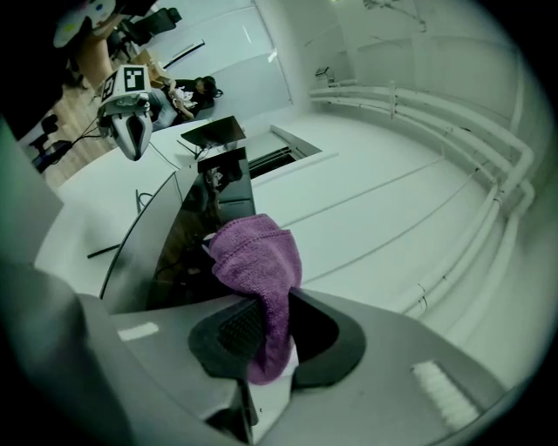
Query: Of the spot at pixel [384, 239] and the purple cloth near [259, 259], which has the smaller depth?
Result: the purple cloth near [259, 259]
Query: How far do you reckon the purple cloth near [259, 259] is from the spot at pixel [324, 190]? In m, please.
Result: about 0.759 m
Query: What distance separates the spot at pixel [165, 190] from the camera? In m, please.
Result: about 0.367 m
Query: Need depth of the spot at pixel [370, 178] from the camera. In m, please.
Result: about 0.713 m
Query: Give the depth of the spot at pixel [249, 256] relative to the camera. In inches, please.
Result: about 3.8 in
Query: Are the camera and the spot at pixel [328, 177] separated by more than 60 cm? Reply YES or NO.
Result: YES
